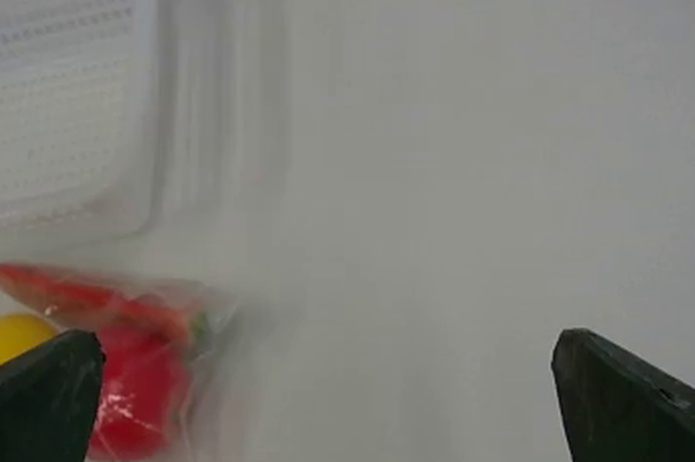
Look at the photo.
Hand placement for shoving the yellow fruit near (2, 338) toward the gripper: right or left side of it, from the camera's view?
left
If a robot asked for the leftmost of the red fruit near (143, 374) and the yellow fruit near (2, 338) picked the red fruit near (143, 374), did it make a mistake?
yes
